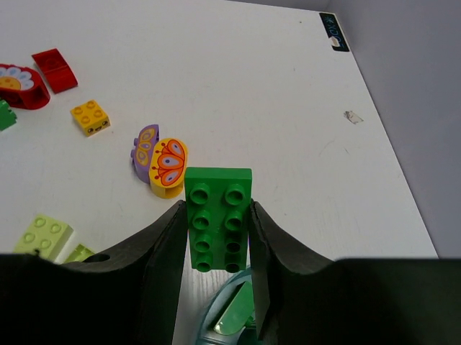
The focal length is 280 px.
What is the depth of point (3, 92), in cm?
31.8
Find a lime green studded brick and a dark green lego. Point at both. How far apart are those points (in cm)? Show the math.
Lime green studded brick: pixel (47, 235), depth ≈ 26.5 cm
Dark green lego: pixel (218, 192), depth ≈ 13.7 cm
Difference across the image ≈ 17.5 cm
Depth difference = 26.5 − 13.7 = 12.8 cm
Straight-line distance = √(difference across the image² + depth difference²) = √(17.5² + 12.8²) = 21.7 cm
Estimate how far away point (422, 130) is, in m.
0.38
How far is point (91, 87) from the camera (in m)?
0.38
